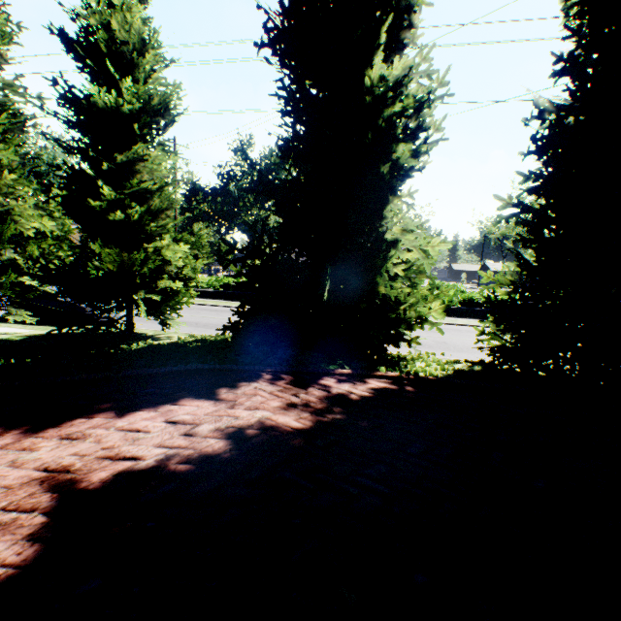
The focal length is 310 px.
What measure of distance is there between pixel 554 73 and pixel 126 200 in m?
9.40

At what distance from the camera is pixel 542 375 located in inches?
241

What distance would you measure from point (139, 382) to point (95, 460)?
5.49 feet

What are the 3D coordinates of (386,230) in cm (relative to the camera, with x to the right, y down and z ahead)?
(145, -152, 590)

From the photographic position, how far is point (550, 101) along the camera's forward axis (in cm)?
627

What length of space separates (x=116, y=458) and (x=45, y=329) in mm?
14324

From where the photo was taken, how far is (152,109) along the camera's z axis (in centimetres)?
758

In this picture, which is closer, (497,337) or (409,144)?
(409,144)

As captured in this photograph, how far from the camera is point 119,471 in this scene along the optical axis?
7.78 ft

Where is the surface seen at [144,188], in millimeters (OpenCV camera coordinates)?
(-4112, -3009, 7672)

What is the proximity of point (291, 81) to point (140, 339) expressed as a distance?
7.00 m

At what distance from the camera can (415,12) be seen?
6035 mm

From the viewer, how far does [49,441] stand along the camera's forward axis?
2701 mm

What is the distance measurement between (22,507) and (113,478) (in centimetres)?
49

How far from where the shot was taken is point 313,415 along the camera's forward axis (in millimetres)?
3535

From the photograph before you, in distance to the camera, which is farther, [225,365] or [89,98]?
[89,98]

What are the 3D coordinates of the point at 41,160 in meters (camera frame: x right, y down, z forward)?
(-51.95, -28.92, 59.91)

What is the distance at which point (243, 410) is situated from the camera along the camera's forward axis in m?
3.44

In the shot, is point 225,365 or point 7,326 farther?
point 7,326

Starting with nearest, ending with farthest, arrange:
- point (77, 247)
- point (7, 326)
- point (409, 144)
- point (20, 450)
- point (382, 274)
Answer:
point (20, 450), point (382, 274), point (409, 144), point (77, 247), point (7, 326)

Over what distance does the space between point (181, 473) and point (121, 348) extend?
329 cm

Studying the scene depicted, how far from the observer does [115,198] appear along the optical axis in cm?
732

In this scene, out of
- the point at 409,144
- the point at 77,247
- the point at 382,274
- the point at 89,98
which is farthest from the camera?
the point at 77,247
